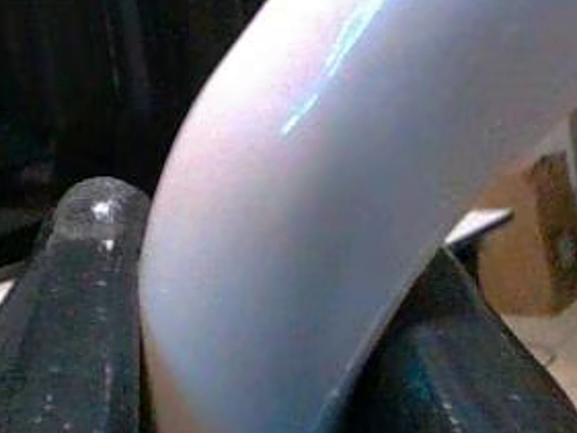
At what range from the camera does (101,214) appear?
0.08 metres

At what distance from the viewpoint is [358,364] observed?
0.07 m

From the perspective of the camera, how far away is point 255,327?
64mm

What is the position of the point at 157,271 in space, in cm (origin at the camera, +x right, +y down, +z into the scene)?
(-1.1, 0.4, 6.7)

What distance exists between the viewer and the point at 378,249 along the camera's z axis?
6.4cm

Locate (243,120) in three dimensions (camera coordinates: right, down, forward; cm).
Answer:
(-0.4, -0.7, 6.3)

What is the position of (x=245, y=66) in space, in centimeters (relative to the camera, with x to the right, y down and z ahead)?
(-0.3, -1.2, 6.5)

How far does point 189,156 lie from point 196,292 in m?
0.01

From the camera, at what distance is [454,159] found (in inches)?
2.49

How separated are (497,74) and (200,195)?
0.077 feet

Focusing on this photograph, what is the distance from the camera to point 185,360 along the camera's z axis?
66 mm

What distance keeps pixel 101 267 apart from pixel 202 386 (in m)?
0.01

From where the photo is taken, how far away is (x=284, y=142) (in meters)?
0.06

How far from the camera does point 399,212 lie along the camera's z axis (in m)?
0.06

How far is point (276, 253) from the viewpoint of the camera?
63mm

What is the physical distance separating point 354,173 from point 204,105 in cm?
1.4

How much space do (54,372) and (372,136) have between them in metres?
0.03
